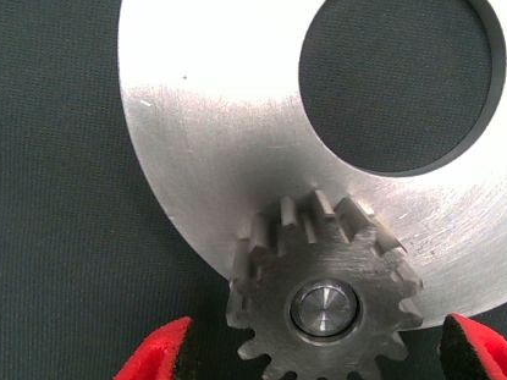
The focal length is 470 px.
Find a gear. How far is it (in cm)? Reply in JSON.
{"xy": [326, 307], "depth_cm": 9.8}
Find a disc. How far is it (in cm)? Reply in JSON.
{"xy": [215, 105], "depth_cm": 11.3}
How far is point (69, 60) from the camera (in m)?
0.117
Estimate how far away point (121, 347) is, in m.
0.138
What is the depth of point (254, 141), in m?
0.116
